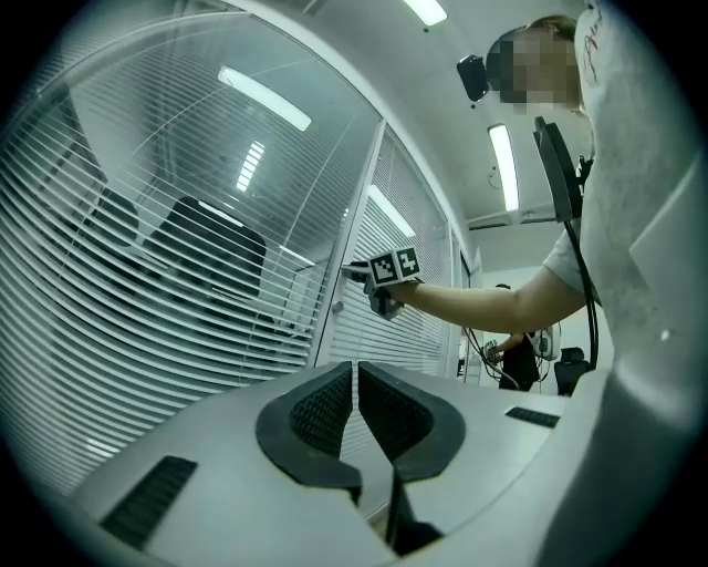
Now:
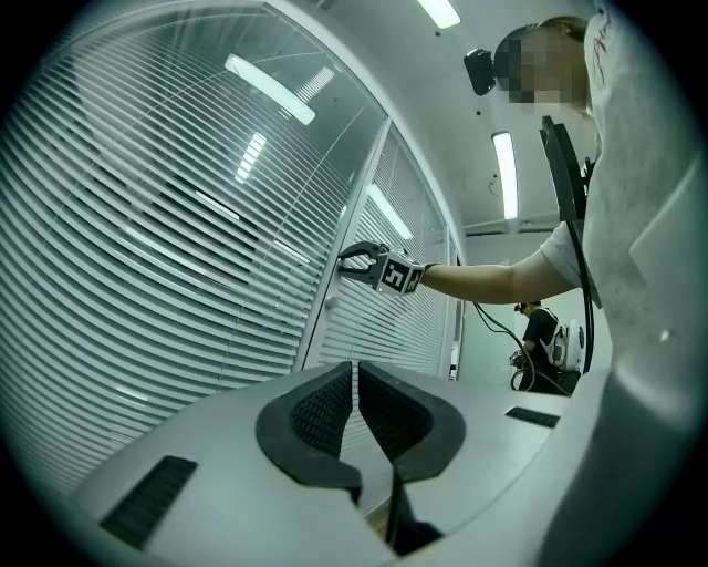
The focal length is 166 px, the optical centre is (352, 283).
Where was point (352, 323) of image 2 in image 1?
[358, 325]
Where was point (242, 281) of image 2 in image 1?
[251, 288]
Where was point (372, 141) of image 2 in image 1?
[369, 142]
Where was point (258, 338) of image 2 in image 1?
[270, 341]
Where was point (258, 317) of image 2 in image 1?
[268, 321]
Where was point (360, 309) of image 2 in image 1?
[365, 311]
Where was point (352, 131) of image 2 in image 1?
[349, 134]
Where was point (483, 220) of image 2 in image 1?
[485, 214]
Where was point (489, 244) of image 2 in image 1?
[492, 237]
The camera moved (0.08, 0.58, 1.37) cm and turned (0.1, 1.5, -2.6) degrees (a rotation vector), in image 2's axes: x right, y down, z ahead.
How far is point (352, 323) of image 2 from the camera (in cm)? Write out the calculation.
Same point in image 1: (358, 325)
Lens distortion: small
Corrected for the turn = (358, 325) rotated by (-0.1, -1.5, 2.6) degrees = (352, 325)
Disparity in y = 325 - 323 = 2 px, too small to triangulate
Estimated depth: about 48.6 cm
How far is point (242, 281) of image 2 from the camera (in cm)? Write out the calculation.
Same point in image 1: (251, 288)
Lens distortion: too large to triangulate
Estimated depth: about 29.8 cm
